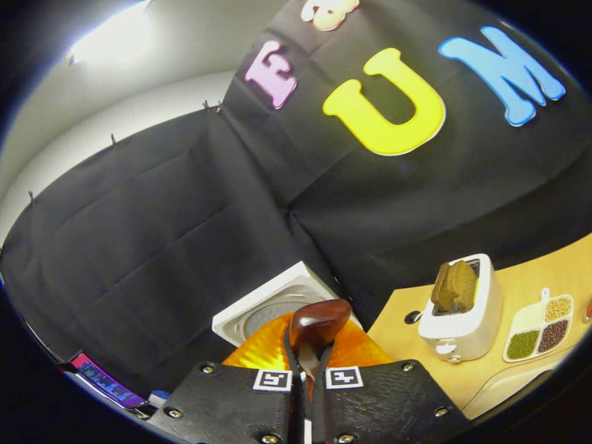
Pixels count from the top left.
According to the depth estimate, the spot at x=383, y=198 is 64 centimeters from the camera.
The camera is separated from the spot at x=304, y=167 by 77 centimeters.
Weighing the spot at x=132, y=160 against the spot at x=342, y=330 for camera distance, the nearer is the spot at x=342, y=330.
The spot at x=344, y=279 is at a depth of 91 centimeters.
